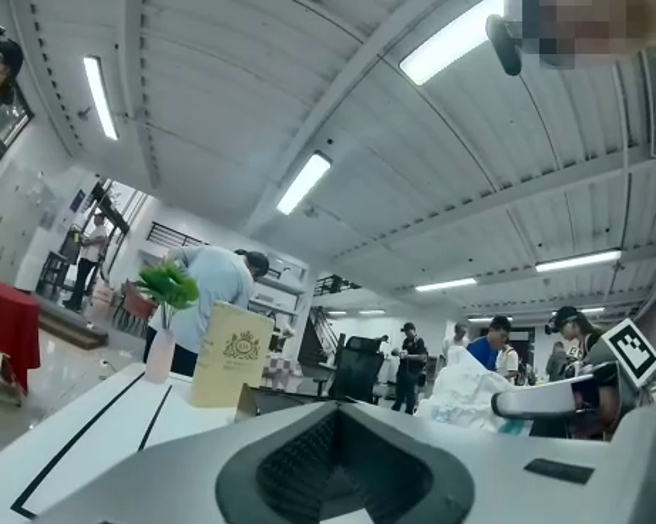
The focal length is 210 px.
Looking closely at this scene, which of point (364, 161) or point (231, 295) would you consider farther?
point (364, 161)

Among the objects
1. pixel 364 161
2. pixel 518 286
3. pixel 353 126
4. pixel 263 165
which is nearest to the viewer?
pixel 353 126

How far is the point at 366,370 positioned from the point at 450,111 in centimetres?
257.7

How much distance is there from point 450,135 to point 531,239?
2139 millimetres

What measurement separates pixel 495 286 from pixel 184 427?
5.15m

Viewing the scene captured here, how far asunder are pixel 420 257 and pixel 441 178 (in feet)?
6.05

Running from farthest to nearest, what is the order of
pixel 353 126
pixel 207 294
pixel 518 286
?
pixel 518 286 > pixel 353 126 > pixel 207 294

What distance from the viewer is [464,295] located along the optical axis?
178.66 inches

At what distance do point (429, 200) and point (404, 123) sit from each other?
1.09 meters

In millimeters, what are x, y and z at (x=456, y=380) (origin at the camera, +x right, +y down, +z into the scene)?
(125, 113, 169)

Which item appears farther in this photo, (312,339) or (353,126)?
(312,339)

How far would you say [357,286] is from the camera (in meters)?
4.77

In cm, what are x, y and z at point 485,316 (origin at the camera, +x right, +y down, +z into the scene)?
(379.4, 123.5, 429.9)

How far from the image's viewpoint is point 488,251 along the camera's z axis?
299.9cm

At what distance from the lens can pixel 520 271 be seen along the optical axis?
121.44 inches

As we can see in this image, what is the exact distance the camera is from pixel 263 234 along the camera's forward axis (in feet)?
13.88

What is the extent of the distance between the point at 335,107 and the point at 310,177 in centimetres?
70.7

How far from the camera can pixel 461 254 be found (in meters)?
3.32

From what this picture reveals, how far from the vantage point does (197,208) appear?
3.67 m

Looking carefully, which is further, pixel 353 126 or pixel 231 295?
pixel 353 126

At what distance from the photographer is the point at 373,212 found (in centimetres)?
307.6

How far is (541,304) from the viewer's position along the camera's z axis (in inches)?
144.89

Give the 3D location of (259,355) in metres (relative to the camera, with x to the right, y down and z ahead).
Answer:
(-0.170, 0.225, 0.484)
